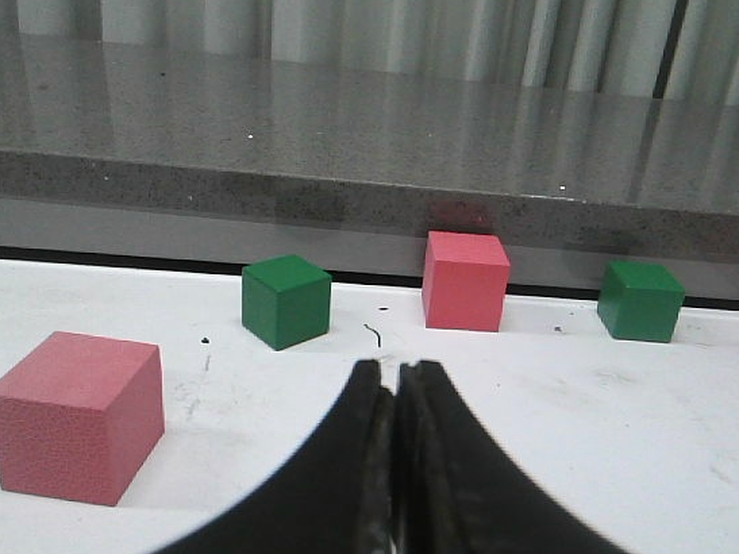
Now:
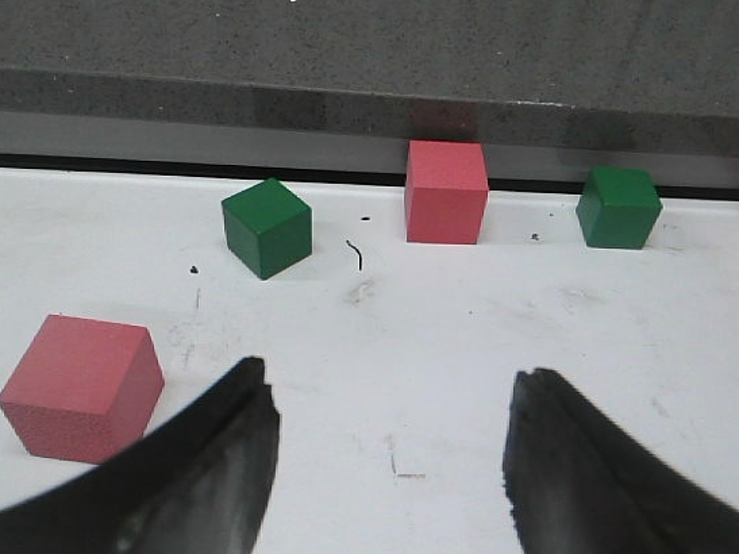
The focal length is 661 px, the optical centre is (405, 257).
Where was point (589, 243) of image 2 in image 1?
[614, 335]
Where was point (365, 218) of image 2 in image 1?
[383, 308]
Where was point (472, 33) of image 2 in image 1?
[482, 157]
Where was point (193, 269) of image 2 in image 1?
[205, 340]
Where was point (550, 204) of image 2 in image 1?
[569, 306]
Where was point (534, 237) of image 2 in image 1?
[557, 329]
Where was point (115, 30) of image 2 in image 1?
[155, 139]
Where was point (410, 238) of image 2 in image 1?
[429, 324]
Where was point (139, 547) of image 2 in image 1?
on the gripper
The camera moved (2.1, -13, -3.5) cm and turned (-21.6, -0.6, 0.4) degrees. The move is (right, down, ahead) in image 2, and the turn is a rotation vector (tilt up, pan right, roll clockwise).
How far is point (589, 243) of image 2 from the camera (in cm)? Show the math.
Same point in image 1: (614, 335)
Lens distortion: small
With the camera's turn undone = (614, 335) rotated by (21.6, 0.6, -0.4) degrees = (627, 80)
Parallax in y = 80 - 243 = -163 px
Pixels from centre = 80 - 257 = -177 px
Depth = (focal length * move down - pixels from centre * move ahead) / parallax = (661 * (-13) - (-177) * (-3.5)) / (-163) = (-8593 - 619.5) / (-163) = -9212.5 / (-163) = 56.5 cm
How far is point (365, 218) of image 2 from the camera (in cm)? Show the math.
Same point in image 1: (383, 308)
Lens distortion: small
With the camera's turn undone = (383, 308) rotated by (21.6, 0.6, -0.4) degrees = (389, 53)
Parallax in y = 53 - 218 = -165 px
Pixels from centre = 53 - 257 = -204 px
Depth = (focal length * move down - pixels from centre * move ahead) / parallax = (661 * (-13) - (-204) * (-3.5)) / (-165) = (-8593 - 714) / (-165) = -9307 / (-165) = 56.4 cm
